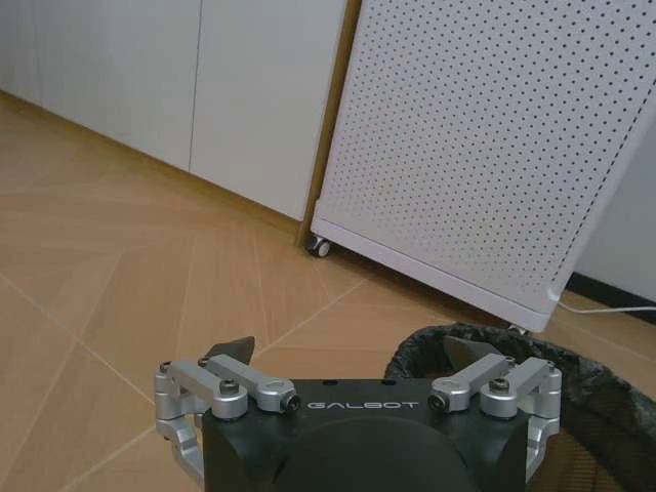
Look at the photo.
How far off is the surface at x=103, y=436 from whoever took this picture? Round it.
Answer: The depth is 47 cm.
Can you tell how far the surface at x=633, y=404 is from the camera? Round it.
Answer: Its depth is about 30 cm.
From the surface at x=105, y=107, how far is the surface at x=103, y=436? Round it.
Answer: approx 114 cm
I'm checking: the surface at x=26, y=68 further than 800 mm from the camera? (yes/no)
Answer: yes
